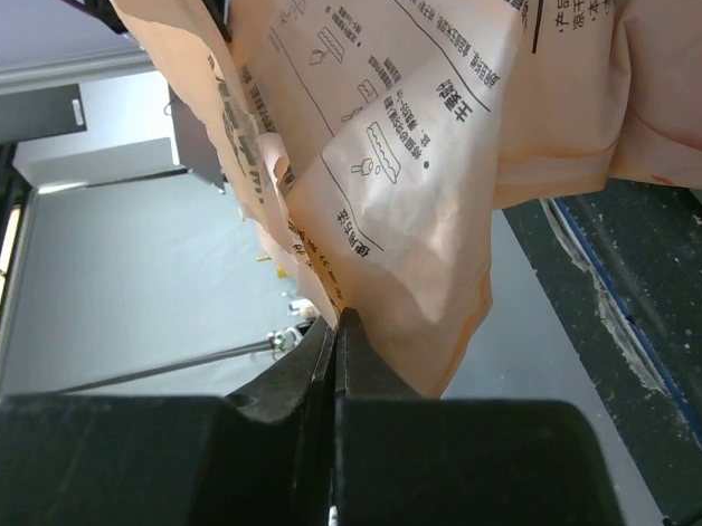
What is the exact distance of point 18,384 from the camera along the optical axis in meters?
2.369

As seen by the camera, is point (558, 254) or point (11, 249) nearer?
point (558, 254)

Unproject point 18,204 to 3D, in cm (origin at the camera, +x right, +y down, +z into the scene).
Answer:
(-210.1, -36.8, 277.7)

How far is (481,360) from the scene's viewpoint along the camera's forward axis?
420 mm

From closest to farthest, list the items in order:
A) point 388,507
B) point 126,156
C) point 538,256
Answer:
point 388,507 → point 538,256 → point 126,156

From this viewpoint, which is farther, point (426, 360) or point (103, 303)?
point (103, 303)

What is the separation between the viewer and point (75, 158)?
2.843 metres

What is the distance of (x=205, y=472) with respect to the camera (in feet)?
0.106

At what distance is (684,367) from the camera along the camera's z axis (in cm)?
17.7

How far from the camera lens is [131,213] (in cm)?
284.4

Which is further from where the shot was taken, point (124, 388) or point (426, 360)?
point (124, 388)

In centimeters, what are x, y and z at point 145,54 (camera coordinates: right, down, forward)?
(-32.8, -33.4, 69.9)

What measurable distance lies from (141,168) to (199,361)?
1.426 metres

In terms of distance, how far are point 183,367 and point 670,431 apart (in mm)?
2577

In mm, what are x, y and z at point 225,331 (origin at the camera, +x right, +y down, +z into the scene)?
(-726, 394, 2551)

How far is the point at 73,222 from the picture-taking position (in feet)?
9.172

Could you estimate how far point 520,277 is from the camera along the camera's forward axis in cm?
30.6

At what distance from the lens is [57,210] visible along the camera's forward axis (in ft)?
9.303

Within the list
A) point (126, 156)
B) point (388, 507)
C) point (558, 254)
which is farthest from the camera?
point (126, 156)

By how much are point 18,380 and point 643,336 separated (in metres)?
2.975

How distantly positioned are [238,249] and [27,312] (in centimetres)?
123.9

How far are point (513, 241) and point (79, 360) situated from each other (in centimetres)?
273.6

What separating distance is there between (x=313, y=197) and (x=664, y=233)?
0.143 meters
